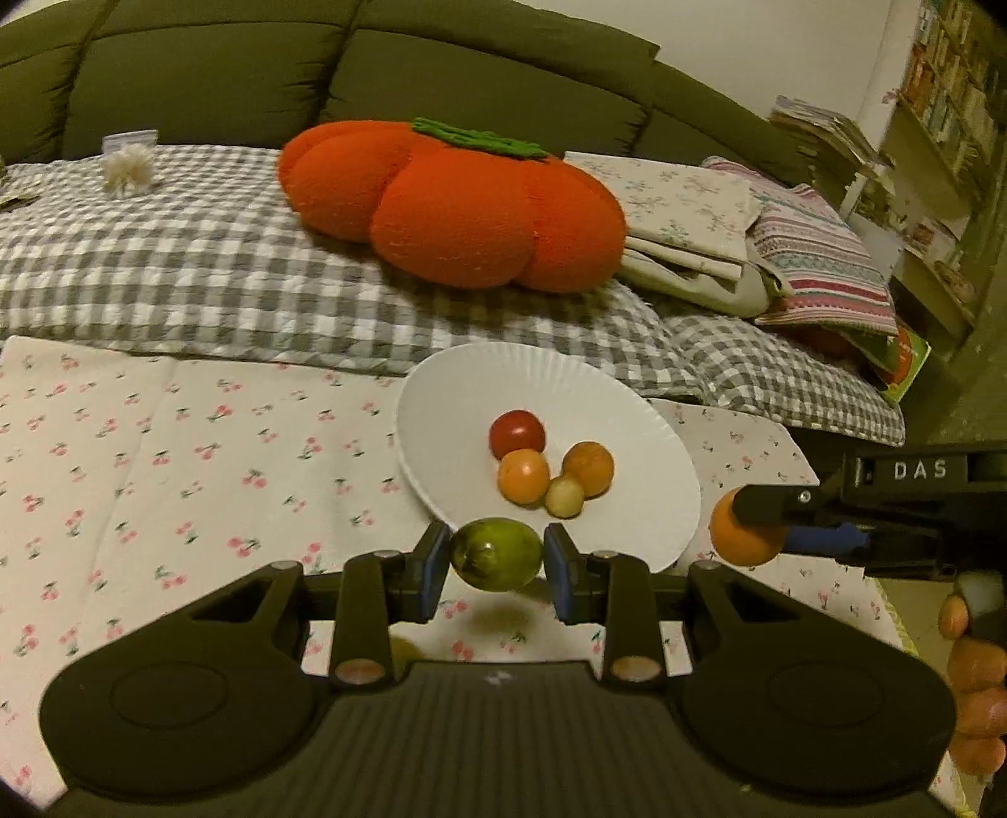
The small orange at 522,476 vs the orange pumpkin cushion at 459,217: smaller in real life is the small orange.
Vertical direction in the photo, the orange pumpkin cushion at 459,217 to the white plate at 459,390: down.
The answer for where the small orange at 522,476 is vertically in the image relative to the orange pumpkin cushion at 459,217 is down.
